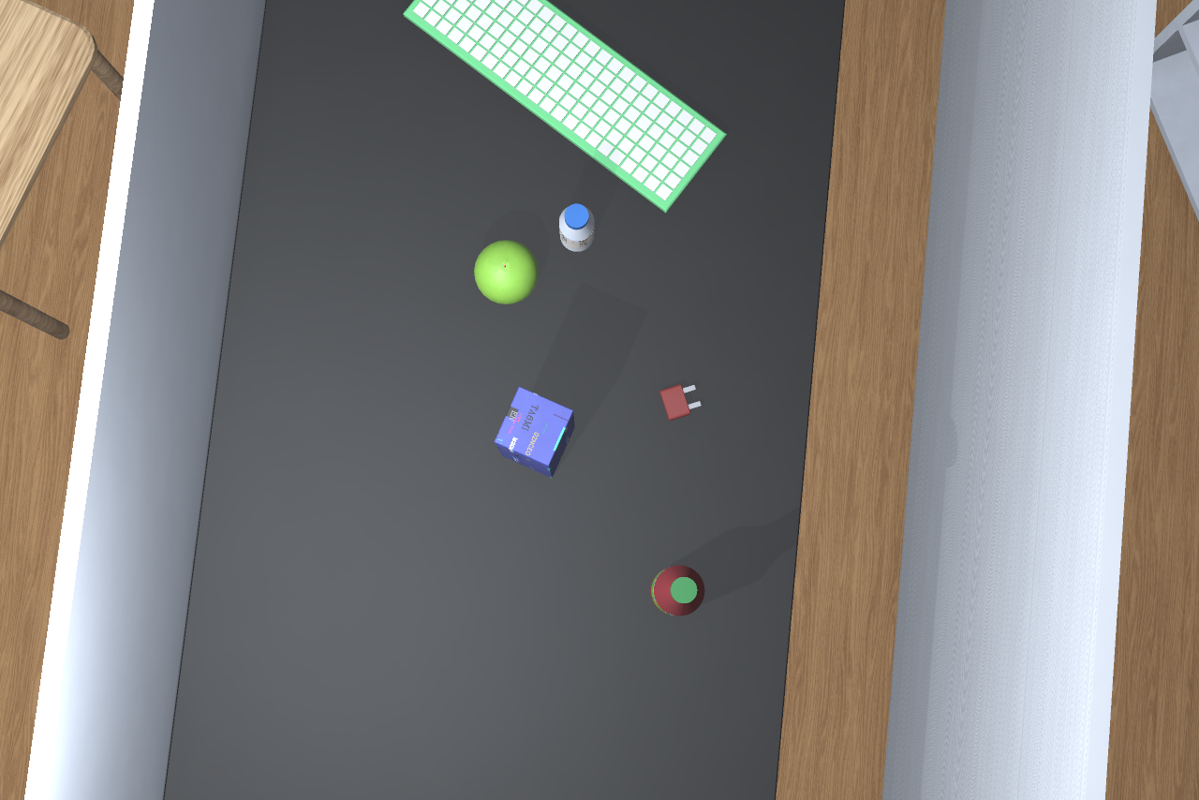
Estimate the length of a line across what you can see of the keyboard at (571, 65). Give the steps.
Real size ≈ 12.8 cm
Endpoints: (535, 114), (593, 36)
Size in the image = √((593 − 535)² + (114 − 36)²) = 97 px
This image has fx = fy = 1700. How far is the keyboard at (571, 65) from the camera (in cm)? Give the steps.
Depth = focal length × real size ÷ size in the image = 1700 × 12.8 ÷ 97 = 224.3 cm
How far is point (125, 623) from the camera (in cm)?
187.2
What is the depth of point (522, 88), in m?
2.212
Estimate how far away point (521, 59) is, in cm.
221.6
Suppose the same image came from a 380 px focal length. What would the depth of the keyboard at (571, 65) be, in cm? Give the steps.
Depth = focal length × real size ÷ size in the image = 380 × 12.8 ÷ 97 = 50.1 cm
